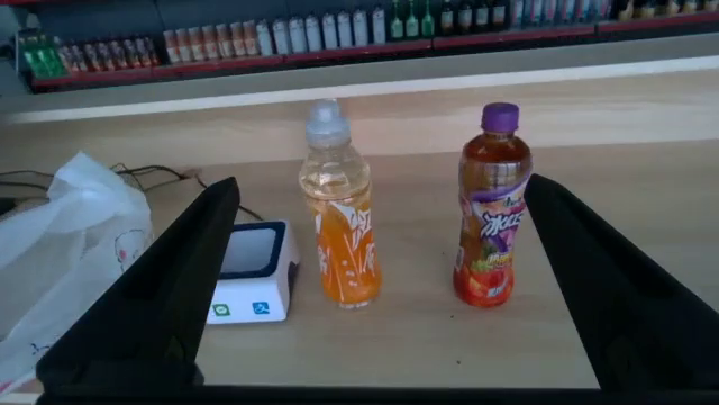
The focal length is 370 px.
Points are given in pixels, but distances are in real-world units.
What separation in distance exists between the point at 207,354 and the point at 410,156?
431 mm

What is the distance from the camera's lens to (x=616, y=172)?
562 mm

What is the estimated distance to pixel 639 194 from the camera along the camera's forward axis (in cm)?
51.6

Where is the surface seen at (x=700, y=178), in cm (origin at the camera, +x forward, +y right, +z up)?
(53.2, 49.7, 3.6)

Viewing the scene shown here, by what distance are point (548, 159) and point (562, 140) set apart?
76 millimetres

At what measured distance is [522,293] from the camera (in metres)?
0.39

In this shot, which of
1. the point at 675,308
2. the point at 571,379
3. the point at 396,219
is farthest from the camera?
the point at 396,219

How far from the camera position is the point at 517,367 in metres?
0.33

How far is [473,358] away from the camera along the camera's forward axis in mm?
342

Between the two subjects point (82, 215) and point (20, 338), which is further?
point (82, 215)

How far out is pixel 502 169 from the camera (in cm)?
28.6

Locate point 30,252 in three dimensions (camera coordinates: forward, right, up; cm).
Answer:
(50.1, -45.3, -6.8)

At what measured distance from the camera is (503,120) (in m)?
0.28

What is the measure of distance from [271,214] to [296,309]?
198 millimetres

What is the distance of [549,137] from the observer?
649 mm

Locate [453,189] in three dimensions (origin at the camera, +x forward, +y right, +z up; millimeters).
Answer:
(560, 143, 20)

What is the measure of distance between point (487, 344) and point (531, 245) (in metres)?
0.16

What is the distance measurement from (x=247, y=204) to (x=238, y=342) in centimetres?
26.4

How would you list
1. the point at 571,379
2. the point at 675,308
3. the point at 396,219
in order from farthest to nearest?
1. the point at 396,219
2. the point at 571,379
3. the point at 675,308

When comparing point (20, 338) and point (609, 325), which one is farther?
point (20, 338)

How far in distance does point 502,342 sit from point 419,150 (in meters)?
0.39

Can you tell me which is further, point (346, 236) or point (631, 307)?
point (346, 236)

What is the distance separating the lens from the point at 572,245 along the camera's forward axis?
9.5 cm
